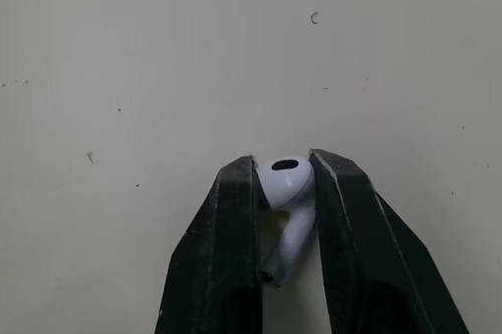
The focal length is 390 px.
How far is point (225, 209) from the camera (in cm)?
7.2
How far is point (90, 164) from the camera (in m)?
0.104
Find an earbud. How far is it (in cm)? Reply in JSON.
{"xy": [287, 179], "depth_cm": 9.1}
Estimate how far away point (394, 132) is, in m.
0.105
